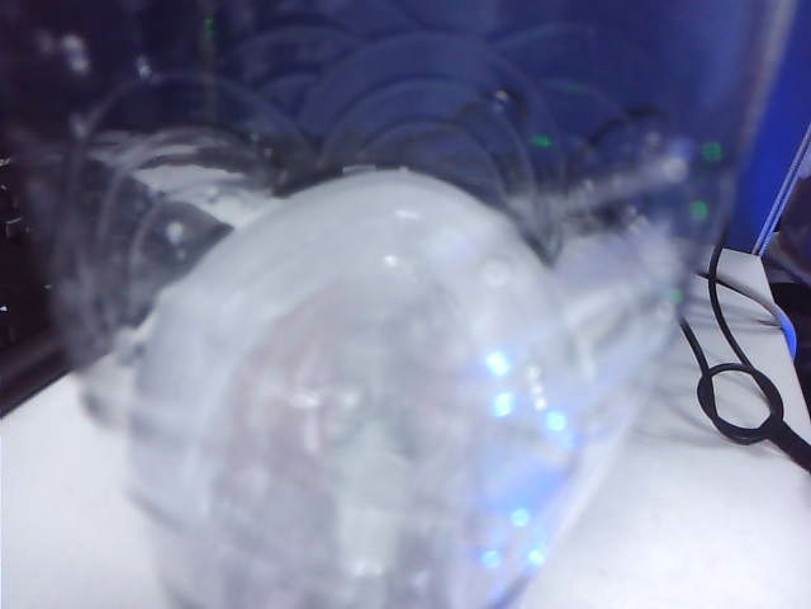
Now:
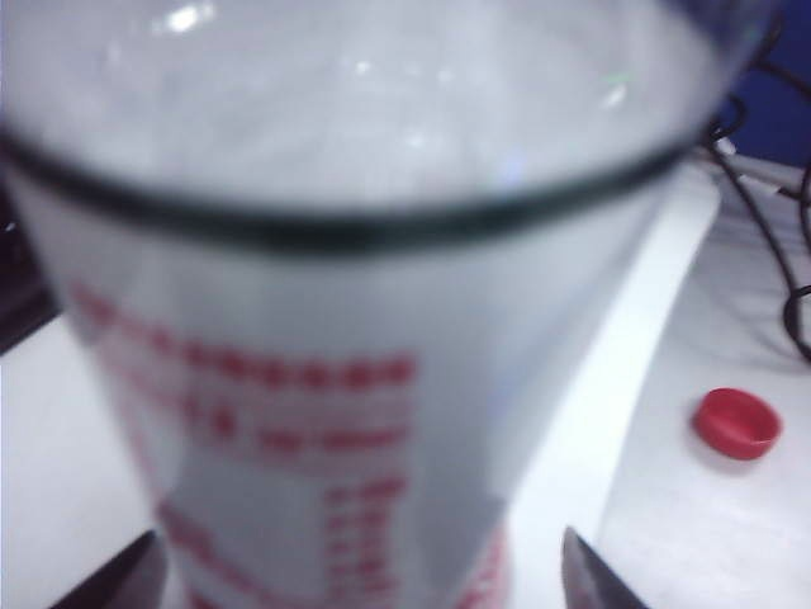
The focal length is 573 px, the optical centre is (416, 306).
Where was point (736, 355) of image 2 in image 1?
[659, 430]
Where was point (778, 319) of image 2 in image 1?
[695, 393]
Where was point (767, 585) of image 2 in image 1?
out of view
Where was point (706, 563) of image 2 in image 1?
out of view
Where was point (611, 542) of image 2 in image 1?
out of view
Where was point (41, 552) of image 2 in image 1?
out of view
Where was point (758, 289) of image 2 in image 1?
[679, 363]
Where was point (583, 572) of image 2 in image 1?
out of view
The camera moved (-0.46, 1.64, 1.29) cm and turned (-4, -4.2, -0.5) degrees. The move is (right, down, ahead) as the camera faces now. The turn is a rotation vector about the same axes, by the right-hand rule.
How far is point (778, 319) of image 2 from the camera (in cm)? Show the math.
Same point in image 1: (695, 393)
Lens distortion: small
Corrected for the turn = (695, 393) rotated by (4, 4.2, 0.5) degrees = (746, 358)
Shift in y = 358 - 319 = 39 px
Pixels from centre = 358 - 306 = 52 px
Depth = (focal length × move down - pixels from centre × move ahead) / shift = (573 × 1.64 - 52 × 1.29) / 39 = (939.72 - 67.08) / 39 = 872.64 / 39 = 22.4 cm
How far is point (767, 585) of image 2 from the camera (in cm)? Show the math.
Same point in image 1: out of view, so can't triangulate
Estimated depth ≈ 15.2 cm
